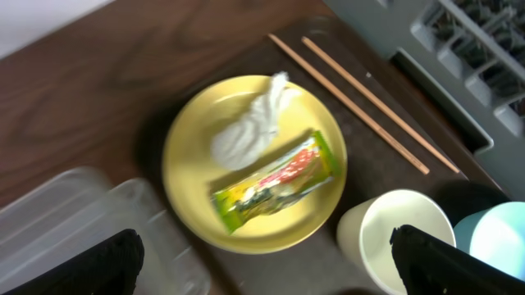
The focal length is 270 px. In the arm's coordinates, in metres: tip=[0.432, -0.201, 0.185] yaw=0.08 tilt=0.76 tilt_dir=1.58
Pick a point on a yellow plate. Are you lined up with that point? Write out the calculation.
Yellow plate: pixel (194, 175)
Where the gripper would land, going straight down: (249, 234)
Error right in the image ≈ -0.061 m
Error up in the image ≈ 0.058 m
Image right, in the arm's axes = (cos(yaw), sin(yaw)) = (cos(0.08), sin(0.08)) = (0.997, 0.080)
Image up, in the arm's axes = (-sin(yaw), cos(yaw)) = (-0.080, 0.997)
Move = error right × image right + error up × image up = -0.061 × (0.997, 0.080) + 0.058 × (-0.080, 0.997) = (-0.065, 0.053) m
Target = tip + move = (0.432, -0.201) + (-0.065, 0.053) = (0.367, -0.148) m
Distance to move = √((-0.065)² + 0.053²) = 0.084 m
Lined up (within 0.02 m)? 0.084 ≥ 0.02, so no
